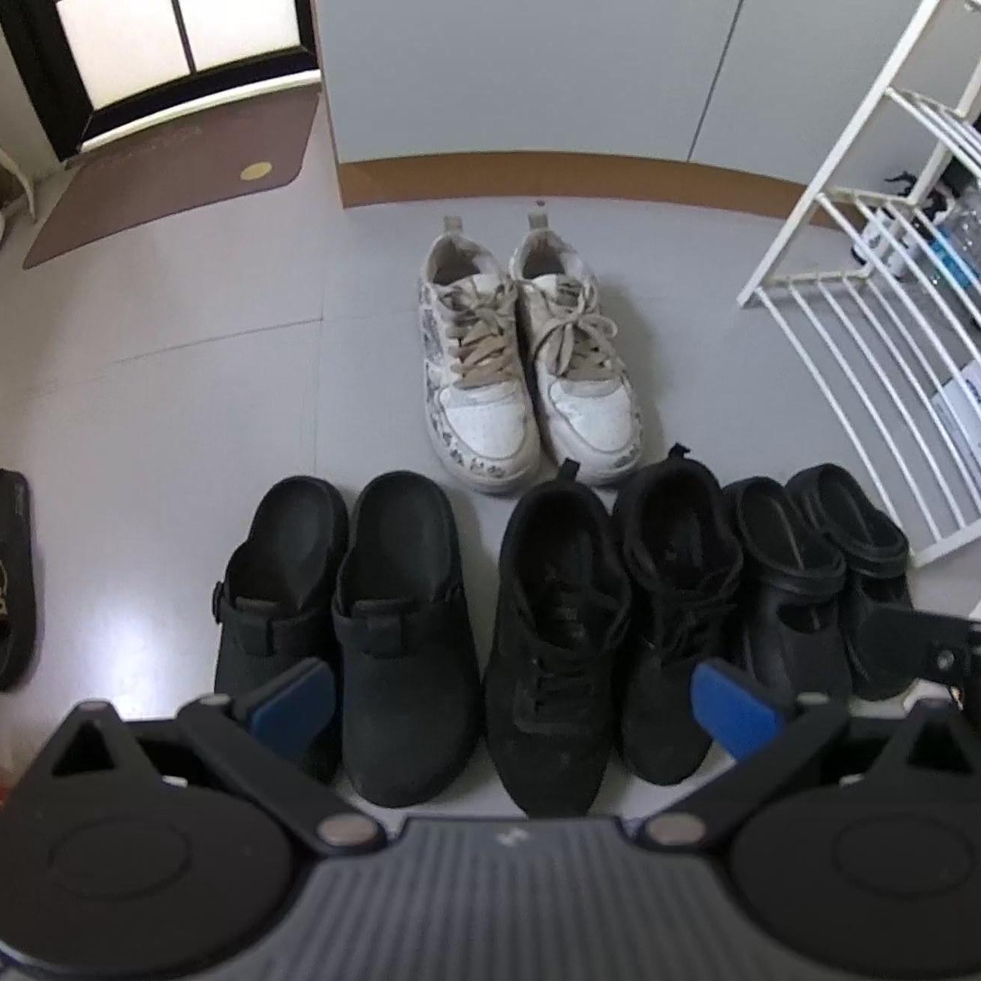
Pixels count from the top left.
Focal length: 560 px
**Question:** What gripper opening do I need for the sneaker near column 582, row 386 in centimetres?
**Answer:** 8.9

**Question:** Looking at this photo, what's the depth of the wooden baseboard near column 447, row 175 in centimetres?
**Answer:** 65.9

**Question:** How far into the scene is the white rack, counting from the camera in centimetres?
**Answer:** 64.2

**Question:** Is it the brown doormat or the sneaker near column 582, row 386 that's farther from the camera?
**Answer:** brown doormat

